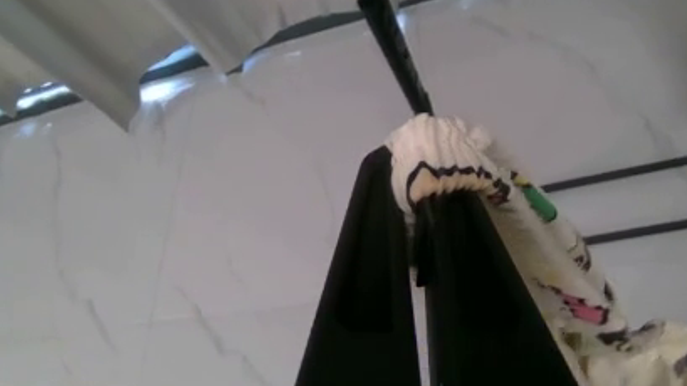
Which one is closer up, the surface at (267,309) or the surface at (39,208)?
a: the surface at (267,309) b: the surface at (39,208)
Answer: a
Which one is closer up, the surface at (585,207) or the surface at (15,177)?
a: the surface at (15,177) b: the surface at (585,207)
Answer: b
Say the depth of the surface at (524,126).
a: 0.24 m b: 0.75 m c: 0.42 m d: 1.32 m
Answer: d
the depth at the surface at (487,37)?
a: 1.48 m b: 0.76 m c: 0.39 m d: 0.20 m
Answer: a
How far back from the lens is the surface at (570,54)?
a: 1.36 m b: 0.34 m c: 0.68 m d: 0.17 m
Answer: a
